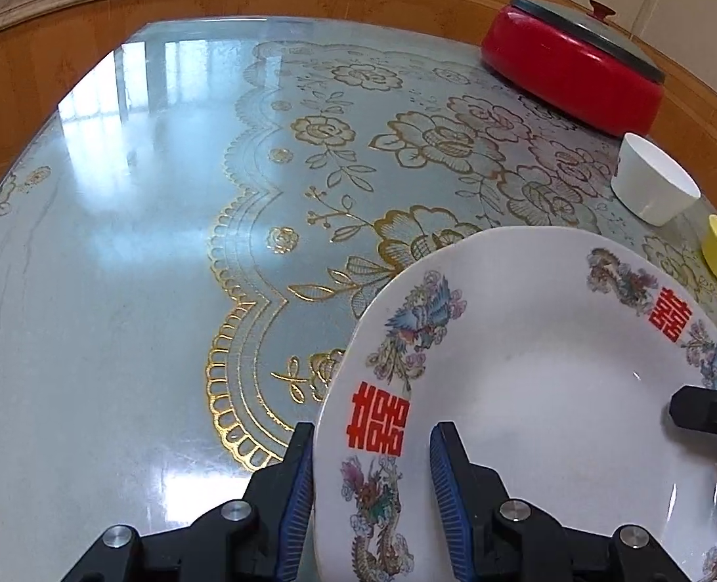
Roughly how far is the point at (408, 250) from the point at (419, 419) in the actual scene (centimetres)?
14.3 centimetres
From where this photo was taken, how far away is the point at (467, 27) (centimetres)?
116.1 centimetres
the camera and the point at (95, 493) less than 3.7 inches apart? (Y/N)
N
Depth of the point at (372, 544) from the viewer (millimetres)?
89 millimetres
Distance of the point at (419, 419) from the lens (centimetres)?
11.9 centimetres
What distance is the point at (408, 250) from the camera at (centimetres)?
24.6 centimetres
